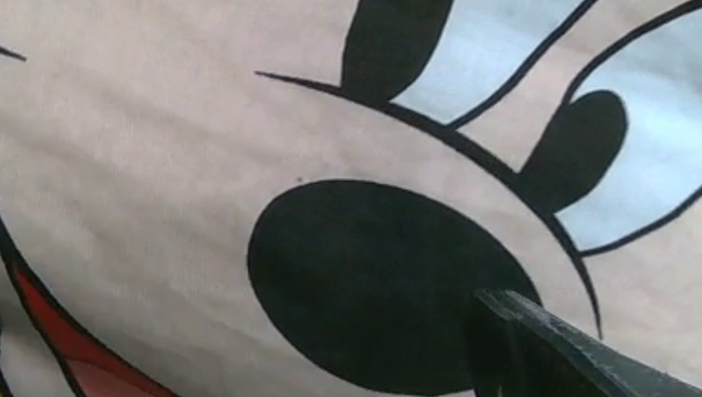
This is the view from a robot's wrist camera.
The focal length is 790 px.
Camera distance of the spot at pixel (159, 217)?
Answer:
13.7 centimetres
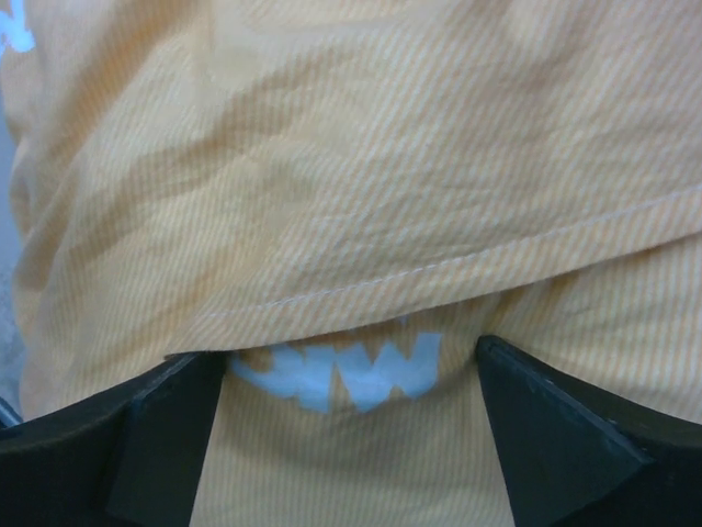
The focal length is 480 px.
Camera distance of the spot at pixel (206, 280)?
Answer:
13.8 centimetres
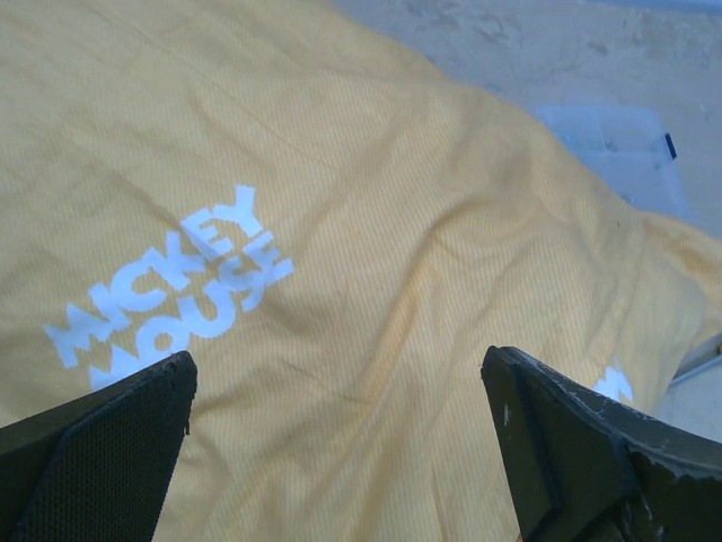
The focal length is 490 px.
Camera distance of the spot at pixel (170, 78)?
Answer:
24.2 centimetres
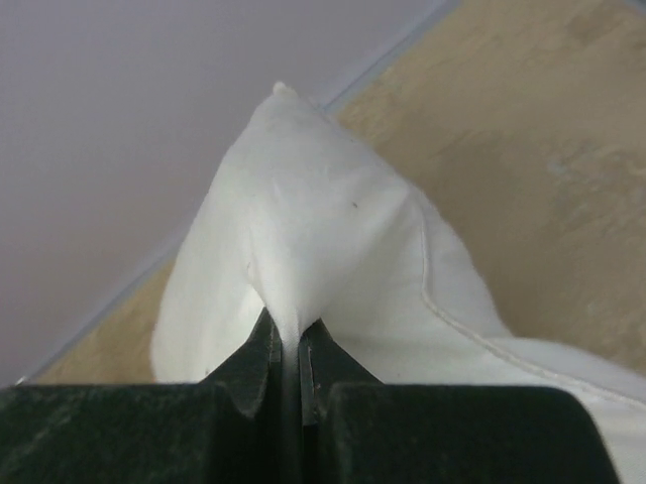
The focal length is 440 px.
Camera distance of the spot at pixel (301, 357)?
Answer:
9.8 centimetres
